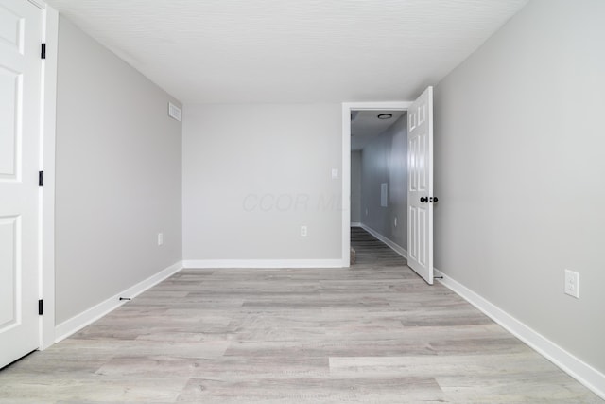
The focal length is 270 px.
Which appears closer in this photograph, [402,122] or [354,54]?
[354,54]

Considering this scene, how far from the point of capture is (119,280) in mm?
2301

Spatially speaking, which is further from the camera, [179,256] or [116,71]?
[179,256]

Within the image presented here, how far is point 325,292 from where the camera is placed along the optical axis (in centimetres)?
257

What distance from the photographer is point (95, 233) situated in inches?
79.7

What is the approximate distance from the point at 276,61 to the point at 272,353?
7.25 feet

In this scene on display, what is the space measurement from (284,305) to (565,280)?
1819mm

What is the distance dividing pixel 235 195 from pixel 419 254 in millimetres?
2289

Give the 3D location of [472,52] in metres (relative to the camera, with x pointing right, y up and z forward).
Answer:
(1.39, 1.22, 2.23)

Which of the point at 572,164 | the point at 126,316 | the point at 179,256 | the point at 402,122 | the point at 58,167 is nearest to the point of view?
the point at 572,164

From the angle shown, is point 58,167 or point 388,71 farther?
point 388,71

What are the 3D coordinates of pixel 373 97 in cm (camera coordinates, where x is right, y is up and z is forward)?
(85, 123, 323)

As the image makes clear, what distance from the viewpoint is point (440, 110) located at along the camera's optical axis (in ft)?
9.21

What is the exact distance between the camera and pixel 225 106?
345 centimetres

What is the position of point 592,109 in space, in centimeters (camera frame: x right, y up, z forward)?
(138, 44, 129)

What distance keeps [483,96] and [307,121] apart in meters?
1.90

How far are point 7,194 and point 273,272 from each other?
2374 mm

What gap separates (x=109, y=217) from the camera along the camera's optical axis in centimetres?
217

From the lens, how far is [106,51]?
213cm

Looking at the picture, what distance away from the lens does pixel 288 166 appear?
347 cm

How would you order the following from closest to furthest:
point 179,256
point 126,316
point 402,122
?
1. point 126,316
2. point 179,256
3. point 402,122

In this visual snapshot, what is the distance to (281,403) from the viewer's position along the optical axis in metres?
1.19

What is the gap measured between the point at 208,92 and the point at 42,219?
6.60ft
